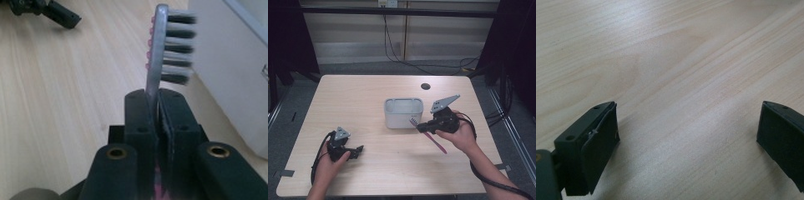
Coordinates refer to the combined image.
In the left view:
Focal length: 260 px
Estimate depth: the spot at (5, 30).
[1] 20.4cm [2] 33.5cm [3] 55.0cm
2
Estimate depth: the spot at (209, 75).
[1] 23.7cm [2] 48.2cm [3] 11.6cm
1
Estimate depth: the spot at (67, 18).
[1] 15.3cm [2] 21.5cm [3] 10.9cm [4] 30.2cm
4
